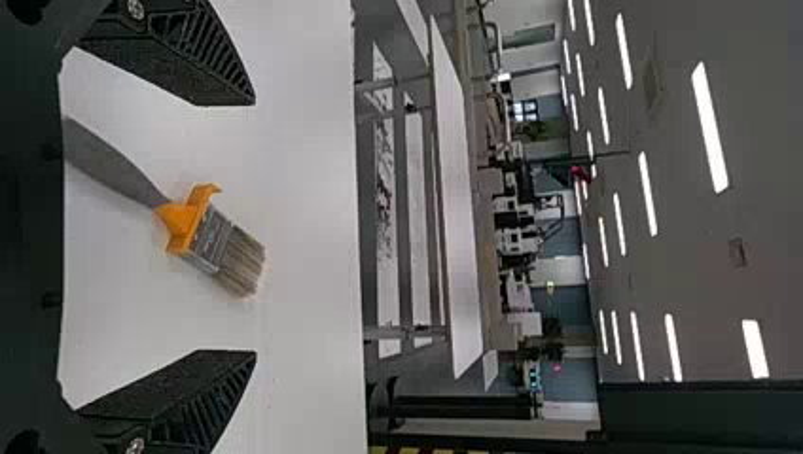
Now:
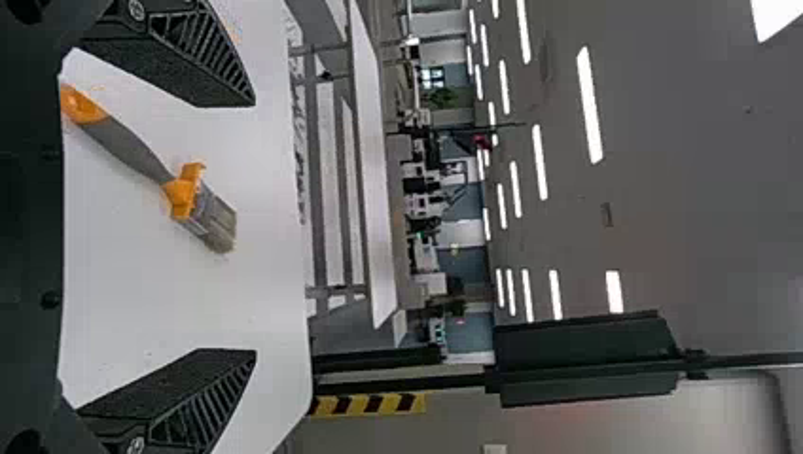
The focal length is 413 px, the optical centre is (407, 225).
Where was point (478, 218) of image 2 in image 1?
[576, 254]
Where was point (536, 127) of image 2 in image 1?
[643, 155]
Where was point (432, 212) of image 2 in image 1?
[526, 248]
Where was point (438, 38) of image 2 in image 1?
[530, 71]
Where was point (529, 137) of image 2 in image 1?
[634, 166]
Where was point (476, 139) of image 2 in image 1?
[572, 170]
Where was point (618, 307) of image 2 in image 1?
[761, 366]
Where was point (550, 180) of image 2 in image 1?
[659, 213]
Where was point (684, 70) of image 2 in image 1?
out of view
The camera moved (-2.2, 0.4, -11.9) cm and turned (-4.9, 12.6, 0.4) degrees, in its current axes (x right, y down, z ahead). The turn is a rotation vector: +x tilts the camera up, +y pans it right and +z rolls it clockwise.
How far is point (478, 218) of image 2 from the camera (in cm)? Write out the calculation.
Same point in image 1: (576, 254)
Lens distortion: small
With the camera's turn undone = (576, 254) rotated by (4.9, -12.6, -0.4) degrees = (477, 217)
Parallax in x = 477 - 478 = -1 px, too small to triangulate
Depth by eye ≈ 1356.2 cm
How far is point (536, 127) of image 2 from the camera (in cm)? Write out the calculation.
Same point in image 1: (643, 155)
Lens distortion: small
With the camera's turn undone = (643, 155) rotated by (4.9, -12.6, -0.4) degrees = (537, 125)
Parallax in y = 125 - 127 = -2 px, too small to triangulate
Depth by eye ≈ 692.9 cm
